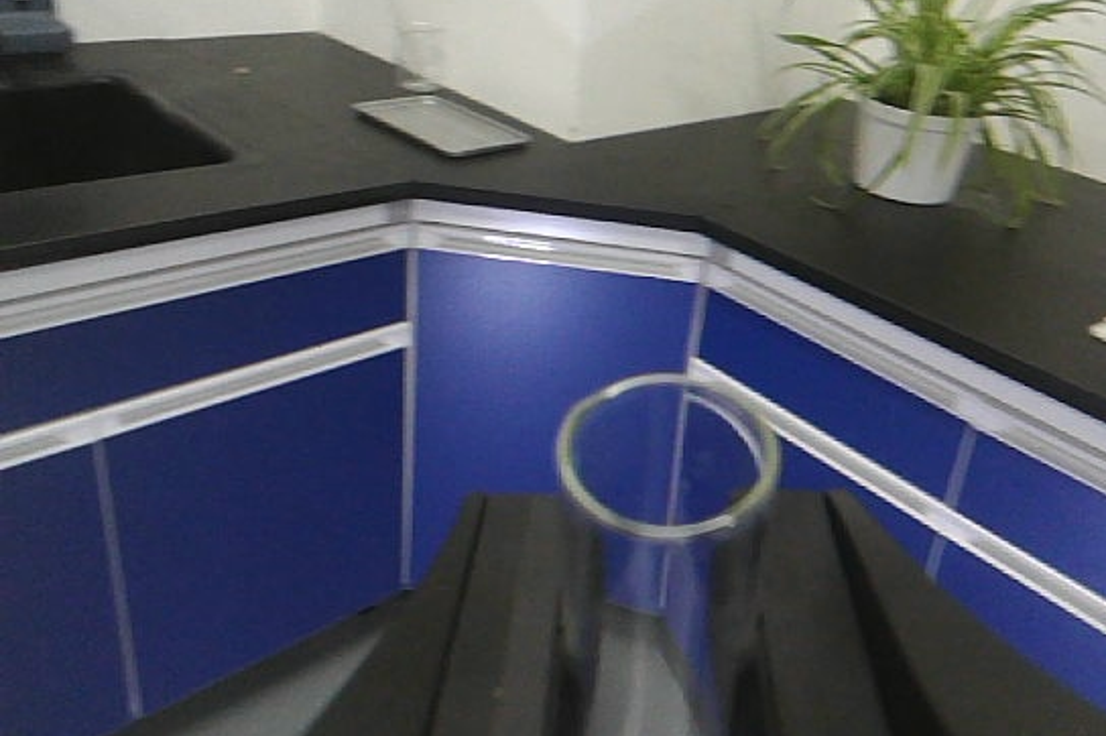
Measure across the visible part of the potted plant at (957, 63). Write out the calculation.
Real size ≈ 49.2 cm
Endpoints: (800, 32), (1099, 92)
Size in the image = √((1099 − 800)² + (92 − 32)²) = 305 px
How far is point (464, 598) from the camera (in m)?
0.095
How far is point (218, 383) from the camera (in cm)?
116.5
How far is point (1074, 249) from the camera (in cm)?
130.2
